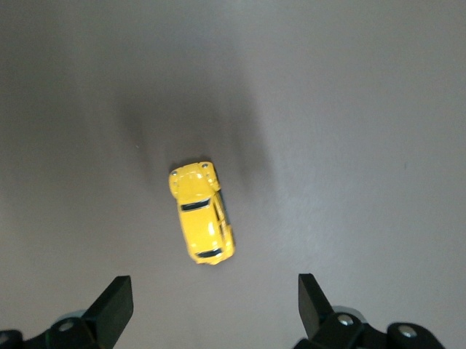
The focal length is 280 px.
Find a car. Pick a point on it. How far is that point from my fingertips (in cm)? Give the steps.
Where the fingertips would meet: pixel (216, 278), depth: about 16.4 cm
Car: pixel (193, 183), depth: about 26.2 cm
Ahead = object depth - fingertip depth = 26.2 - 16.4 = 9.8 cm
Right of the fingertips: about -2.8 cm
Down from the fingertips: about -5.2 cm
Total distance = sqrt(ahead^2 + right^2 + down^2) = sqrt(9.8^2 + (-2.8)^2 + (-5.2)^2) = 11.4 cm
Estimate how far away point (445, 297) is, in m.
0.286
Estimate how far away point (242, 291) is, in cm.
30.1
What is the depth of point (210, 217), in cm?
25.8
